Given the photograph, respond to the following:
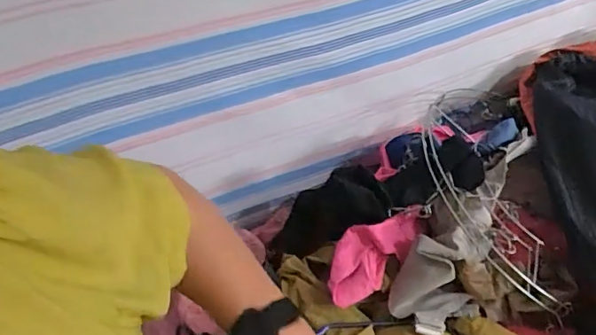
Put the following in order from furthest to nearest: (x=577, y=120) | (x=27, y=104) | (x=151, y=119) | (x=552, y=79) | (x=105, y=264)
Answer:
(x=552, y=79) > (x=577, y=120) > (x=151, y=119) > (x=27, y=104) > (x=105, y=264)

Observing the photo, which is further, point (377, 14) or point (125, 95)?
point (377, 14)

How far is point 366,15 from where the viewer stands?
61.6cm

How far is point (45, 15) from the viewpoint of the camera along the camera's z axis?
0.464 m

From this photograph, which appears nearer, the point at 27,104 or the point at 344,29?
the point at 27,104

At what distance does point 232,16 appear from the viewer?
1.767 feet

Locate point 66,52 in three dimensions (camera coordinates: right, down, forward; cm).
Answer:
(-22.4, -11.1, 48.4)

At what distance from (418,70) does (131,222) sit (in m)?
0.498

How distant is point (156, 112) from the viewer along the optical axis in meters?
0.565

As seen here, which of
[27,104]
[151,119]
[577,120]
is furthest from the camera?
[577,120]

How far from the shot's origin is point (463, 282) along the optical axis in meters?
0.539

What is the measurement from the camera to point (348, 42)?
24.64 inches

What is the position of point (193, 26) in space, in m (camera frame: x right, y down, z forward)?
(-0.109, -0.148, 0.524)

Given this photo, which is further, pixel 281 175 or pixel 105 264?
pixel 281 175

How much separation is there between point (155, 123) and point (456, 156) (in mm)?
350

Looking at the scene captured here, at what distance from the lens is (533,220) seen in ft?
2.007

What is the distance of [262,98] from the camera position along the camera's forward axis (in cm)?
61.8

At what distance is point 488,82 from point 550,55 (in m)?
0.093

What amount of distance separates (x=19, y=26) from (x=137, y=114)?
0.471ft

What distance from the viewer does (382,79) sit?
0.687 metres

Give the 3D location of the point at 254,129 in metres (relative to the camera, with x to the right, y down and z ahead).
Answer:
(-0.056, -0.048, 0.638)

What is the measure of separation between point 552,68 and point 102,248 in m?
0.667

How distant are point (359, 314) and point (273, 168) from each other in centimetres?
22.8
